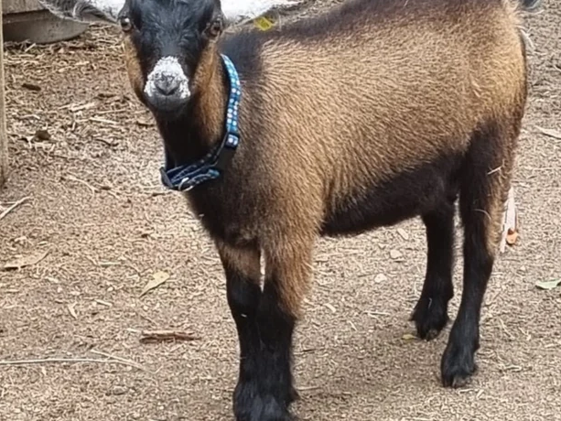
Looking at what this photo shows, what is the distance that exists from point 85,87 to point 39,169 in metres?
0.81

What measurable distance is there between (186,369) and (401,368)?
26.6 inches

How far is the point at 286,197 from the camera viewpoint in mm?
4146

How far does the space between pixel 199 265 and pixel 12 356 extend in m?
0.89

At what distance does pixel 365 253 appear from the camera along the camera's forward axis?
565 centimetres

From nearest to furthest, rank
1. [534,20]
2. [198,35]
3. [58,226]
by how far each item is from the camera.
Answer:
[198,35]
[58,226]
[534,20]

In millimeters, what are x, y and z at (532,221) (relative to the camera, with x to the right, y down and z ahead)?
(963, 44, 5776)

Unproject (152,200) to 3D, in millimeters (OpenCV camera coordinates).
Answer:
(-508, -38, 6020)

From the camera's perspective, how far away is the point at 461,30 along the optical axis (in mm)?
4535

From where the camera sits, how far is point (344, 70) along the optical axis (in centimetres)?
437

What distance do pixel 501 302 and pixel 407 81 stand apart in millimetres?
1104

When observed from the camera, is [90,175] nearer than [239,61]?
No

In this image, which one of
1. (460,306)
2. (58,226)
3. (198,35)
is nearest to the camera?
(198,35)

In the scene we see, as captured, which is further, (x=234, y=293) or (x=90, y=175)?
(x=90, y=175)

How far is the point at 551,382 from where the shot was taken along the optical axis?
458cm

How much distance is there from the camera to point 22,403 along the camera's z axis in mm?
4563

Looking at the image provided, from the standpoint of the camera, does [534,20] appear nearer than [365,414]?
No

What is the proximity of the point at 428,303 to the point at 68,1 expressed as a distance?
5.31ft

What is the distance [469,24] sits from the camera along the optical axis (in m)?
4.56

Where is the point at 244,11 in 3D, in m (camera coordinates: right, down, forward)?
(-0.10, -0.53, 4.06)

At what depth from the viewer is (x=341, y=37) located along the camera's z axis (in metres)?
4.43

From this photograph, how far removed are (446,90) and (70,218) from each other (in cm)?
194

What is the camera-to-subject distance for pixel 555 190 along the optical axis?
6044 mm
